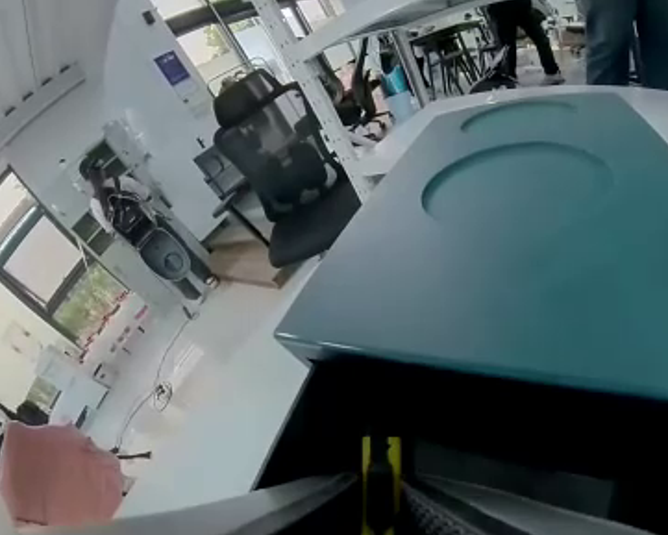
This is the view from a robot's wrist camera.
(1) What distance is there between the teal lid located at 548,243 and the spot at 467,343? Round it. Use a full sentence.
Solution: The vector from the teal lid located at 548,243 to the spot at 467,343 has a length of 4 centimeters.
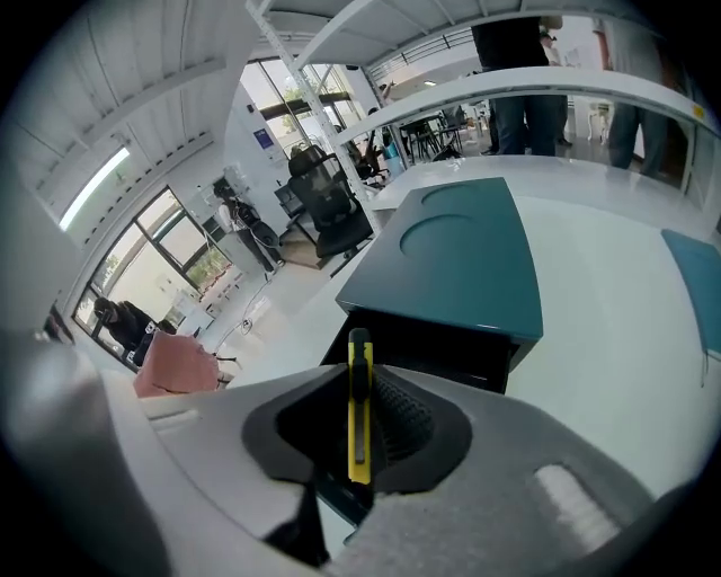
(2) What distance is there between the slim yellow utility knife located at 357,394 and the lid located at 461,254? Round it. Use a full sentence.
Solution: The vector from the slim yellow utility knife located at 357,394 to the lid located at 461,254 has a length of 13 centimeters.
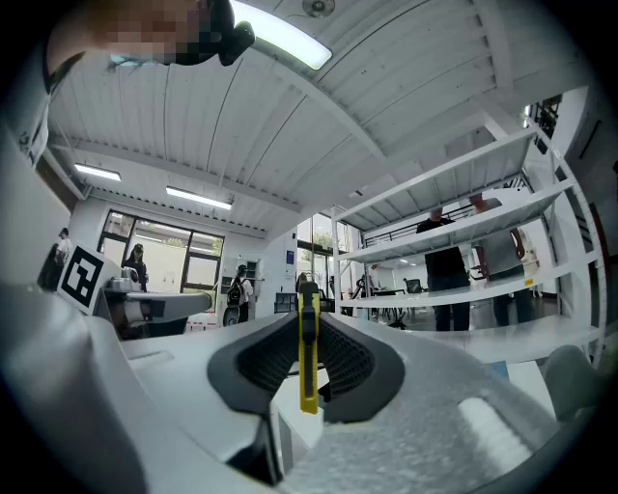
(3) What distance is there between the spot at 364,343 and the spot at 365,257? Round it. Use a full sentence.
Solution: The vector from the spot at 364,343 to the spot at 365,257 has a length of 137 centimeters.
